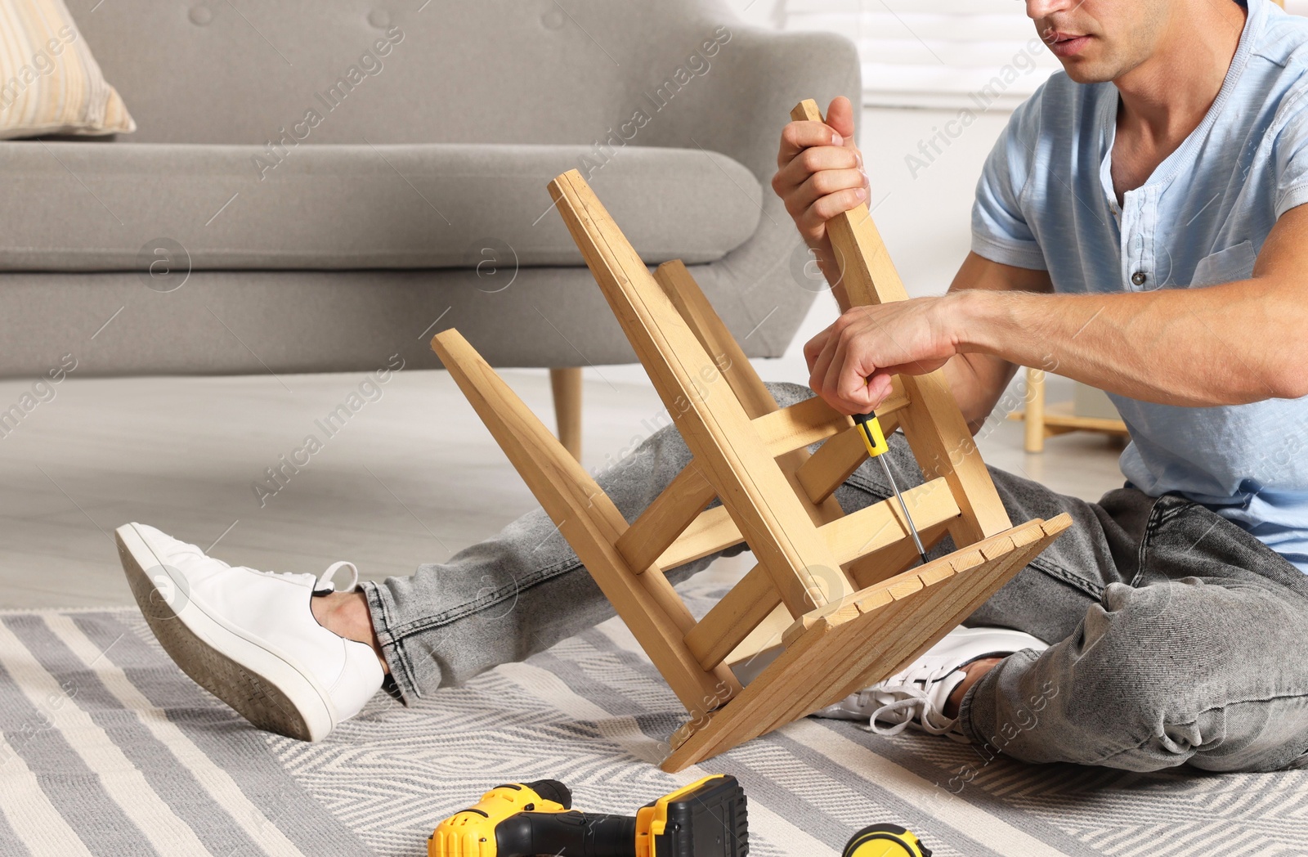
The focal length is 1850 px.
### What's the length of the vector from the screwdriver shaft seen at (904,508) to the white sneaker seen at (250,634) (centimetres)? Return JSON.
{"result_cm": 56.6}

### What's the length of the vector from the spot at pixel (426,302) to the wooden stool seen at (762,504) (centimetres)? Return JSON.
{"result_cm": 96.9}

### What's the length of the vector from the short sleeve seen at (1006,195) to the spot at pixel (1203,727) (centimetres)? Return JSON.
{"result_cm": 58.4}

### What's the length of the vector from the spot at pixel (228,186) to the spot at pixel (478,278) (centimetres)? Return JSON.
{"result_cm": 32.6}

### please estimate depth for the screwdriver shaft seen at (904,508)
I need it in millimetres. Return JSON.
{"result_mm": 1528}

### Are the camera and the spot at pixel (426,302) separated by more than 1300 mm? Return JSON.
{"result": true}

